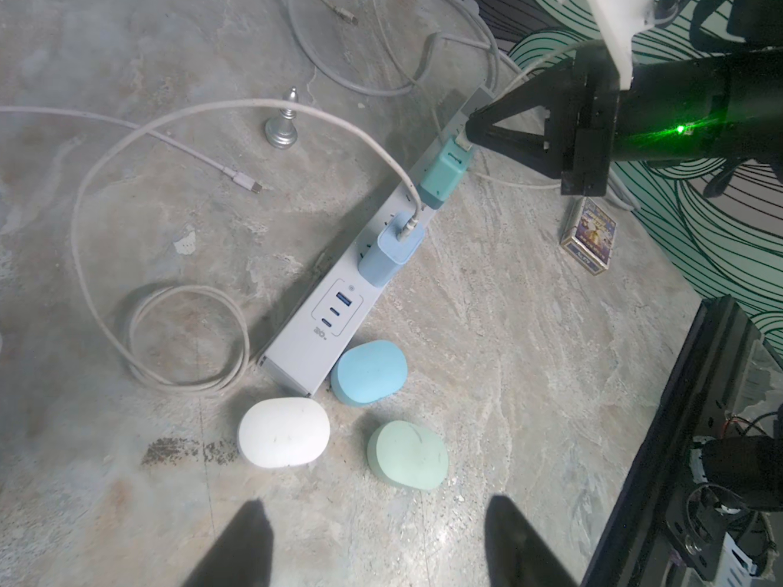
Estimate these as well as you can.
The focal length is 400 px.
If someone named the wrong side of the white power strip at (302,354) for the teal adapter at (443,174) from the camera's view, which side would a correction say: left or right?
right

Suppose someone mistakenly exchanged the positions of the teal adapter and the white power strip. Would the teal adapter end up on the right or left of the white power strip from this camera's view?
left

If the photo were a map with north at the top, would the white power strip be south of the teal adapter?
yes

